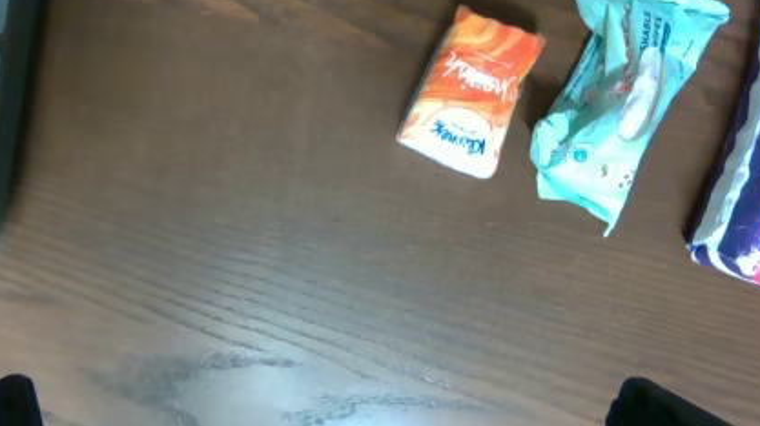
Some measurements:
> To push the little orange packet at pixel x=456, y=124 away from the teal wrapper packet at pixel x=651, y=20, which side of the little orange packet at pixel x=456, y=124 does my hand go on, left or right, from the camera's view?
Right.
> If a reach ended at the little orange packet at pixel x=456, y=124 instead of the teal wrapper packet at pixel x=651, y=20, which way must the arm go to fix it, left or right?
Right.
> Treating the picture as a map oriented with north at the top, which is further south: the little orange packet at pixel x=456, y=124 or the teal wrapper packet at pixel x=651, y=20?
The little orange packet.
